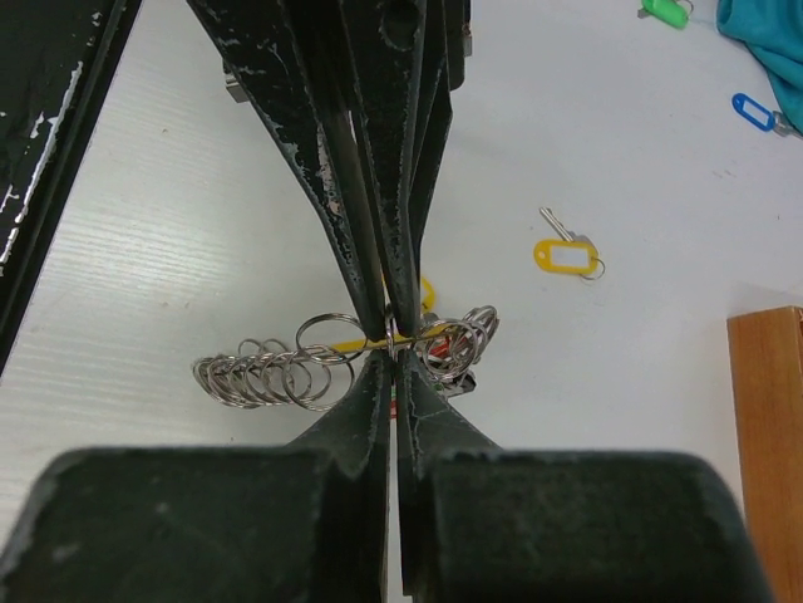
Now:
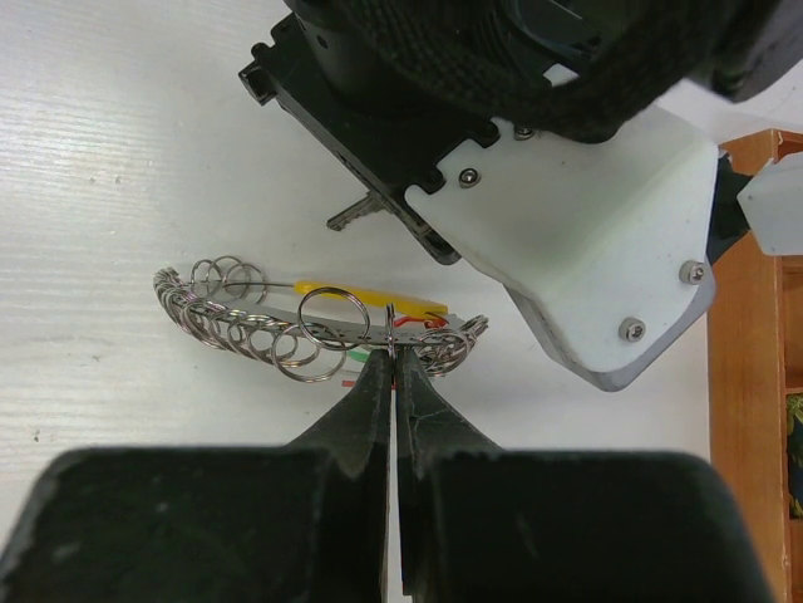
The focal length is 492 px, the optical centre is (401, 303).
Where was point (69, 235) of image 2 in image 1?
[136, 350]
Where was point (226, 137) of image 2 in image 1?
[285, 276]
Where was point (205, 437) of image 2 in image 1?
hidden
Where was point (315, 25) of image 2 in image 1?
moved
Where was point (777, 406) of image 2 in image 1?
out of view
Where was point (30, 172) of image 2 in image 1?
[116, 294]
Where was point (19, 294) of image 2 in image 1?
[81, 400]
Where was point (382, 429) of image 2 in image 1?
on the gripper
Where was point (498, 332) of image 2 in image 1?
hidden
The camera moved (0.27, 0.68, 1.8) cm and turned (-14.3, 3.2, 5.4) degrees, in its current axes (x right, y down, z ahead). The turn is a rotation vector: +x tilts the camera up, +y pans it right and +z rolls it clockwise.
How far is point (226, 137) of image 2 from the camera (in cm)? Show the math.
In image 1: (285, 276)
Lens distortion: small
With the camera's turn undone = (285, 276) rotated by (14.3, -3.2, -5.4) degrees = (241, 161)
Disparity in y = 161 - 137 = 24 px
Pixels from centre = 161 - 303 = -142 px
Depth = (focal length * move down - pixels from centre * move ahead) / disparity = (492 * 0.68 - (-142) * 1.8) / 24 = (334.56 - (-255.6)) / 24 = 590.16 / 24 = 24.6 cm
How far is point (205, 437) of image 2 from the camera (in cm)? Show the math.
In image 1: hidden, so can't triangulate
Depth by eye ≈ 23.2 cm
